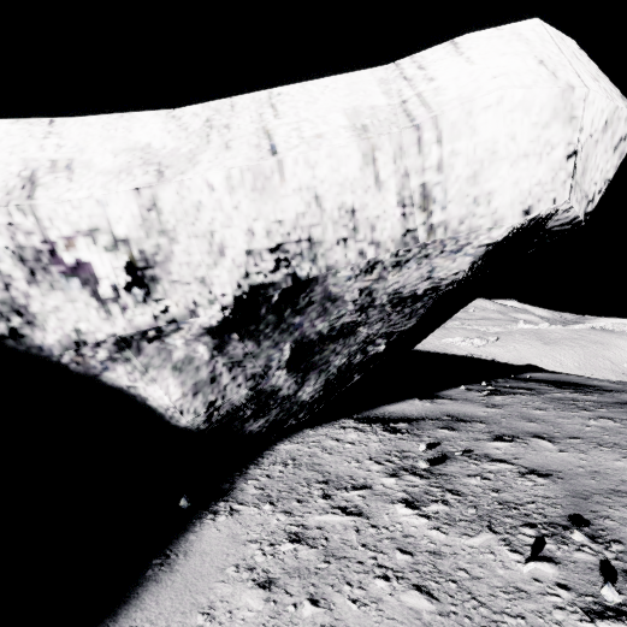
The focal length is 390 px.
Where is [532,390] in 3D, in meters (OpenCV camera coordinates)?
(2.38, 0.85, 4.12)

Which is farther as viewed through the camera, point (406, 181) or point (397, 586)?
point (406, 181)

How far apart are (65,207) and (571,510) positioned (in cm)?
243

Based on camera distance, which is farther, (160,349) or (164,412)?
(164,412)

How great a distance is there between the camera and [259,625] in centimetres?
107

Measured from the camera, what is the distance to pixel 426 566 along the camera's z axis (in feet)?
4.20

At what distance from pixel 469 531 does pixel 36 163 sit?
7.73ft

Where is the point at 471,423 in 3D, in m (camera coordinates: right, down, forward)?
(1.18, 0.83, 2.82)

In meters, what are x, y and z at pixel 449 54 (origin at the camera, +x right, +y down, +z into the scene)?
(0.66, -1.24, 1.96)

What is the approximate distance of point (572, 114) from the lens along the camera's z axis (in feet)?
5.74

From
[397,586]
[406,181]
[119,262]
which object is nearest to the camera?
[397,586]

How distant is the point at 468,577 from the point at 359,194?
5.11 feet

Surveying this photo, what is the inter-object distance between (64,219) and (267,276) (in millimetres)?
847

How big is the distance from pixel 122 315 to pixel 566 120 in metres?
2.14

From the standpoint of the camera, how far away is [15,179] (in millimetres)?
1626

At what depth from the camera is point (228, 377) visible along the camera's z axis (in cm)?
209

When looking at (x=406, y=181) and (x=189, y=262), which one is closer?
(x=189, y=262)

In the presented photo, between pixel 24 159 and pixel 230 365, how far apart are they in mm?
1271

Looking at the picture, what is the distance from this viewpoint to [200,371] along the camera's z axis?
200 centimetres

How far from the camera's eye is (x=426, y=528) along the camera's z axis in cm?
150

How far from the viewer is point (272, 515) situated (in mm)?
1678

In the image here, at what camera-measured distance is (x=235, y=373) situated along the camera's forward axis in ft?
6.91

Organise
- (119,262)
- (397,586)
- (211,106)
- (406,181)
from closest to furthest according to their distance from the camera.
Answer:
(397,586)
(119,262)
(406,181)
(211,106)
